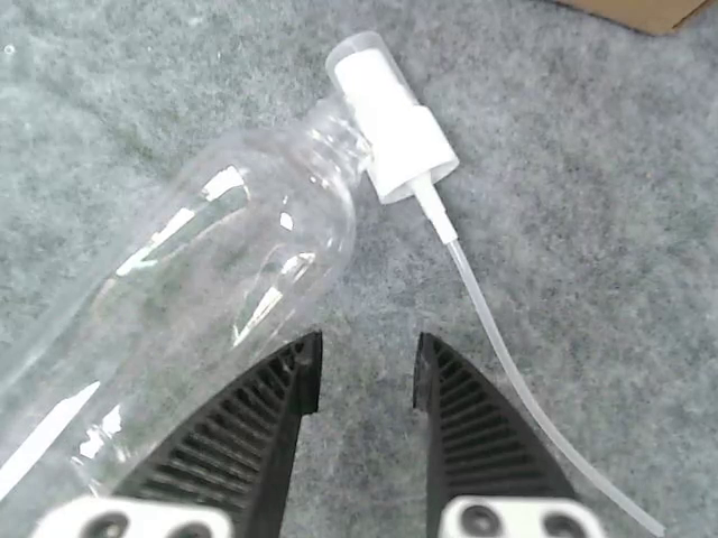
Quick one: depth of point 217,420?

97 mm

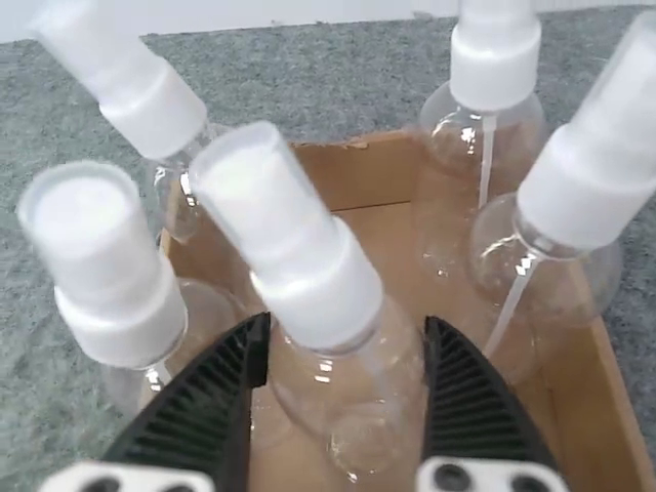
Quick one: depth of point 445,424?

85 mm

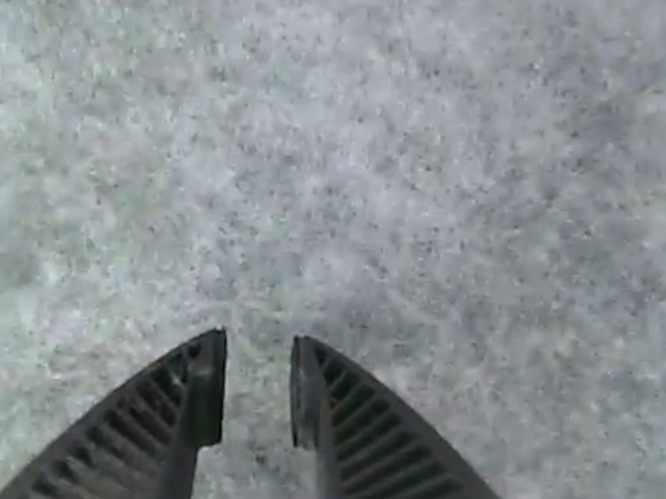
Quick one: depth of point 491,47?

159 mm

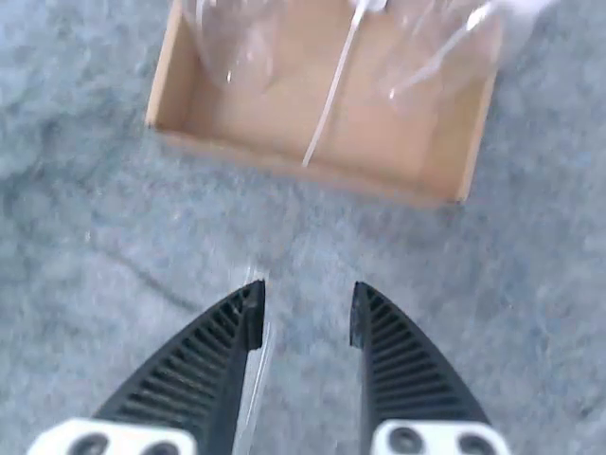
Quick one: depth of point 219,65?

266 mm

